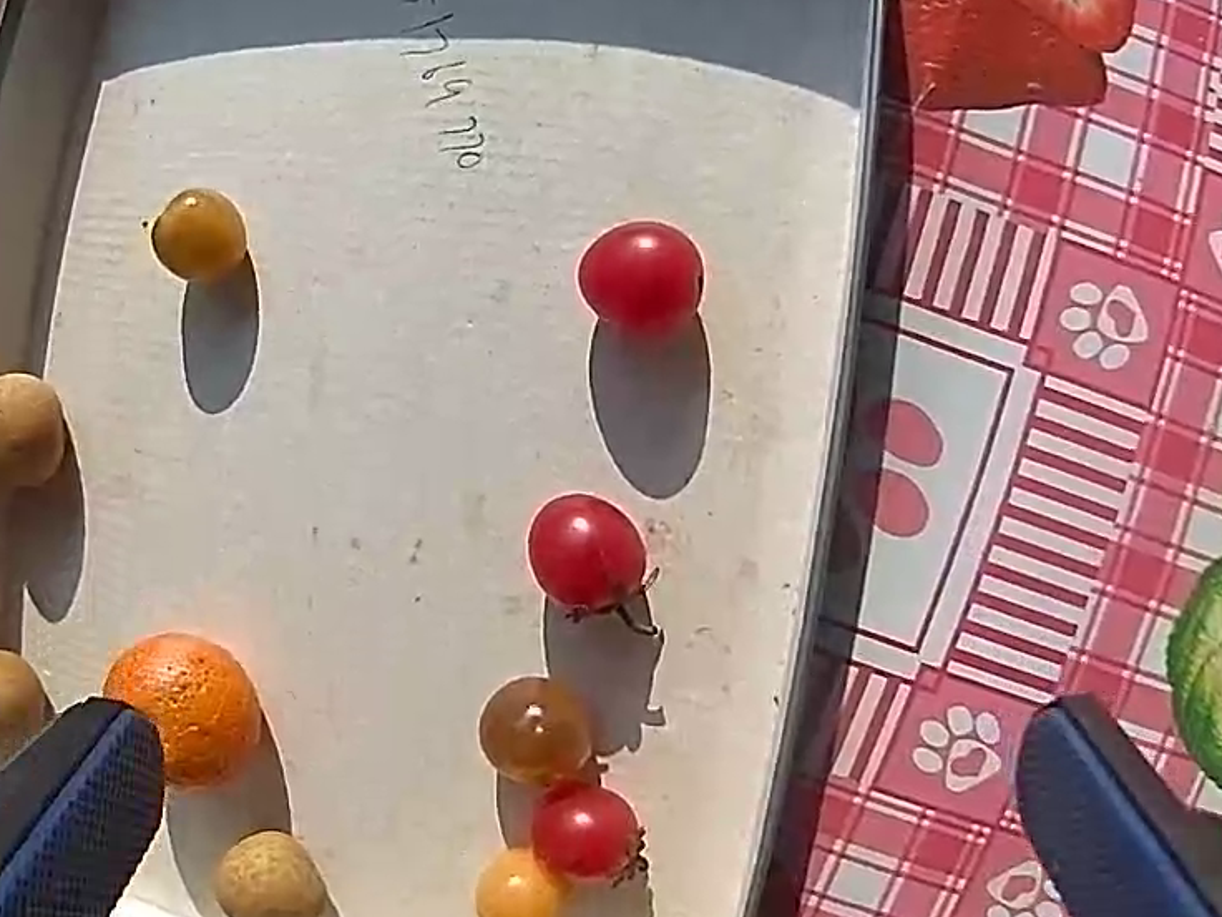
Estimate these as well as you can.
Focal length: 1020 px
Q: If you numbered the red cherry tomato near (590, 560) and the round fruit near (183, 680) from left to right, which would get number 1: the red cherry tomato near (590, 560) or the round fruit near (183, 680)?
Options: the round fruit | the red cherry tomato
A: the round fruit
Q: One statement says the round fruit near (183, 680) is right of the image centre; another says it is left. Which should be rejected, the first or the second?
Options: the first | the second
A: the first
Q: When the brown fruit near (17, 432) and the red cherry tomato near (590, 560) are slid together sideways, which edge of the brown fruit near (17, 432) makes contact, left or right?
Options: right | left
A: right
